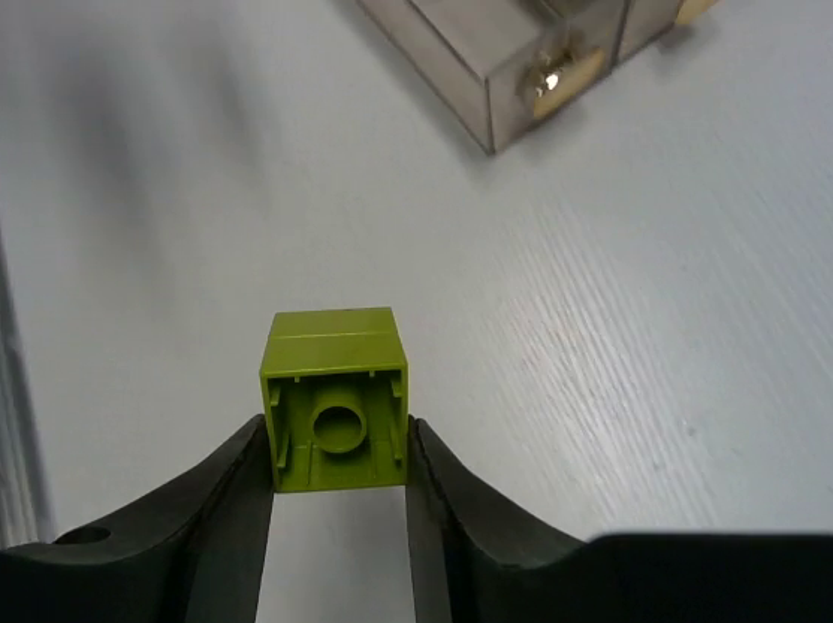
**Need to know how long the lime-green lego is before moving on.**
about 0.047 m

**teleop here, will the lime-green lego fit between the pads at 0.013 m open?**
no

